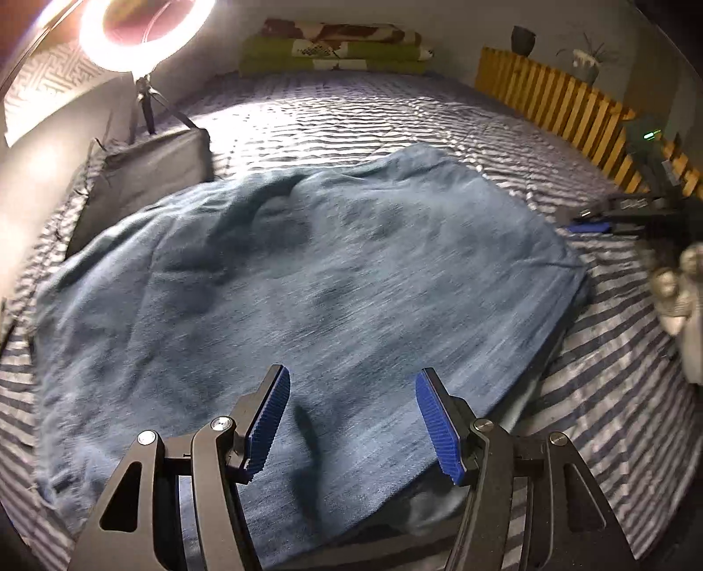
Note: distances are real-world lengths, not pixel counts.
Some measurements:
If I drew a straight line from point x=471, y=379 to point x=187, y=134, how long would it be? about 42.3 cm
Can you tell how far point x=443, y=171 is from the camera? about 28.3 cm
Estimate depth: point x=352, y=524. about 9.5 cm
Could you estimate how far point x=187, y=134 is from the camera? about 27.3 cm
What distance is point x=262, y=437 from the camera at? about 7.7 cm
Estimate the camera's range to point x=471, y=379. about 14.5 cm
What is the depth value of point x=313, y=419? about 12.6 cm
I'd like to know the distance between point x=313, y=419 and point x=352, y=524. about 5.9 cm
